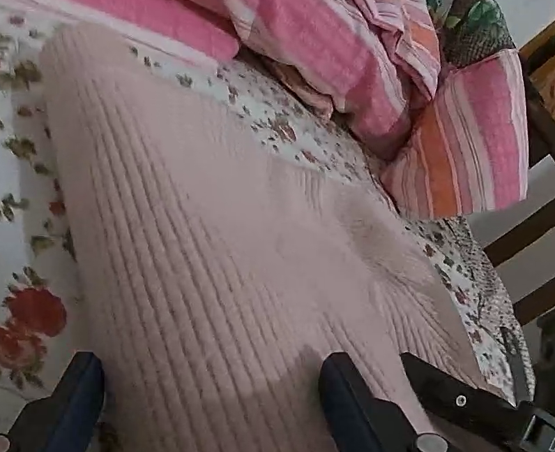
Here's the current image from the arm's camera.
Please report the distance between the lens and the surface at [215, 296]. Use millimetres. Number only. Answer: 124
Please report the distance between the lens and the surface at [321, 104]. Use millimetres. Number only. Answer: 521
Please report the distance between the lens and the surface at [531, 34]. Use millimetres. Number only. Answer: 1227
Please report the distance between the lens and the surface at [219, 259]. Use millimetres. Number only. Answer: 134
Please report the distance between the lens and the surface at [206, 309]. Use millimetres. Number only. Answer: 120
Please report the distance between the lens and the surface at [22, 130]. Use millimetres. Number only. Answer: 164
Please verify whether the lens is less than 2100 millimetres from the surface at [533, 36]. Answer: yep
How distant is the surface at [219, 259] from the surface at [22, 130] in millimetres? Number only. Answer: 112
